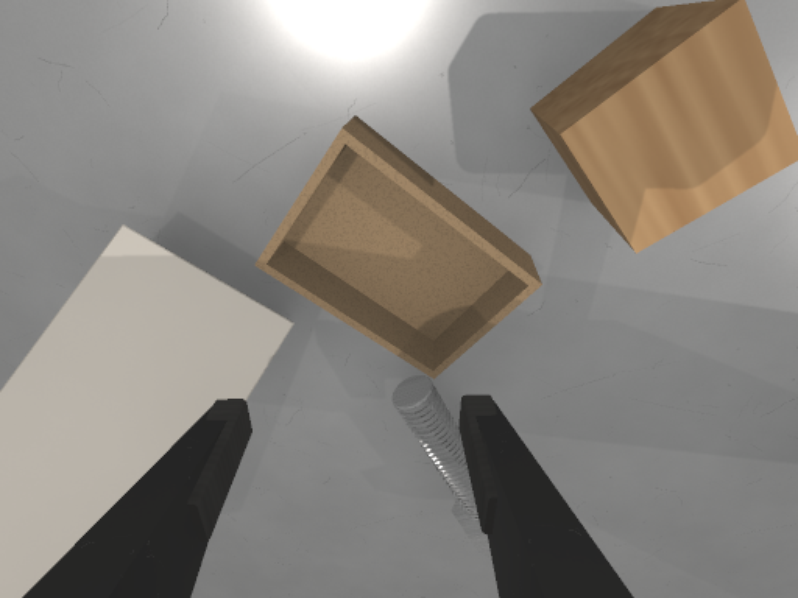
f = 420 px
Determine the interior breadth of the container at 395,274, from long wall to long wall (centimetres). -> 5.1 cm
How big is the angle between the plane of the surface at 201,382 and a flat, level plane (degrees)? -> 40 deg
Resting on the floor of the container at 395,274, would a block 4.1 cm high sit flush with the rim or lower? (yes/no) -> no
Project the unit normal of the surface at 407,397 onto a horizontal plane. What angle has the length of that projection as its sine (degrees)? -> 89 deg
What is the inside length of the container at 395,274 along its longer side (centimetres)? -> 7.4 cm
